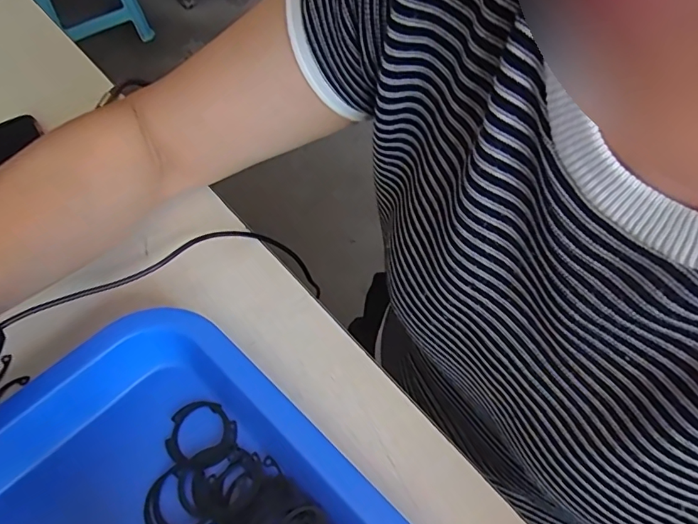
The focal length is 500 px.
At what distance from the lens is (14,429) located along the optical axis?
10.19 inches

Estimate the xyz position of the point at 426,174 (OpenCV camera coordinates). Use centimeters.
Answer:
(4.0, -4.5, 25.6)

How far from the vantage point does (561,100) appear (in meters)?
0.172

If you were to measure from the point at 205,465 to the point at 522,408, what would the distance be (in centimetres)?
17.0

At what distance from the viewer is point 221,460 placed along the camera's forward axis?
0.274m

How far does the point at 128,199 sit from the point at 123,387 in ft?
0.376

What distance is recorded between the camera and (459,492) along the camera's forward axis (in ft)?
0.901

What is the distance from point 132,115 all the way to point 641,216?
0.286 meters

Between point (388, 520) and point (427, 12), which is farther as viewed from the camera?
point (388, 520)

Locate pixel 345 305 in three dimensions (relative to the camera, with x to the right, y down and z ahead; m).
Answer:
(-0.009, 0.113, 1.308)

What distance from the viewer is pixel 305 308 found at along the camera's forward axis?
13.07 inches

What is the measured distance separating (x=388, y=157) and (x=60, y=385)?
21.7 cm

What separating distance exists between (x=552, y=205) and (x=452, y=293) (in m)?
0.076

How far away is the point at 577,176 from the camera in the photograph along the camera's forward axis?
17.4cm

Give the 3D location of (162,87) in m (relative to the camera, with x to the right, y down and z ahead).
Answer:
(-0.120, -0.112, 0.320)

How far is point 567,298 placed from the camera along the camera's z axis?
0.645 feet

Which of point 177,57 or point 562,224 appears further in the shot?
point 177,57

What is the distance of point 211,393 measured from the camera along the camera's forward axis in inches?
11.51

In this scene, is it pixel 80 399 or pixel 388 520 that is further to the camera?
pixel 80 399

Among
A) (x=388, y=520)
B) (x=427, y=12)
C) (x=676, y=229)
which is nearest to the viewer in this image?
(x=676, y=229)

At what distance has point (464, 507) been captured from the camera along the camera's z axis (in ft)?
0.888

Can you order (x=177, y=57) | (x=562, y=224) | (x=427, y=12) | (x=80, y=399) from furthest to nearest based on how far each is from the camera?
(x=177, y=57), (x=80, y=399), (x=427, y=12), (x=562, y=224)

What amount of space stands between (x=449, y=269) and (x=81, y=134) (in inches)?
9.02
